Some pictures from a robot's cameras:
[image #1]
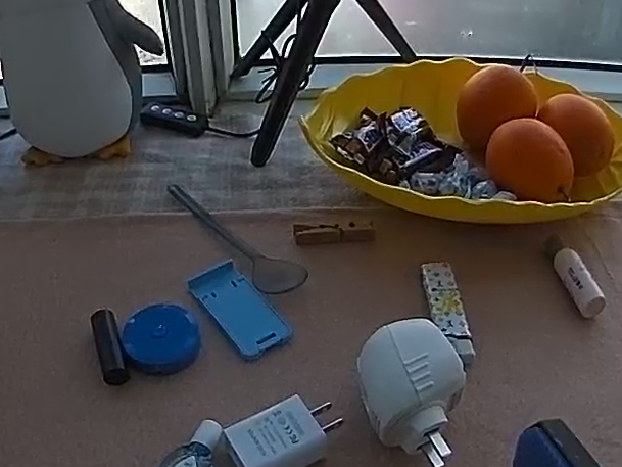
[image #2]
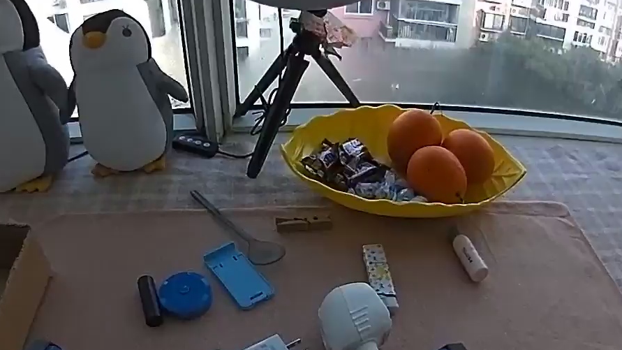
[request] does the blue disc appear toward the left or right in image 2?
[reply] left
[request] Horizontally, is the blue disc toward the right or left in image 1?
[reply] left
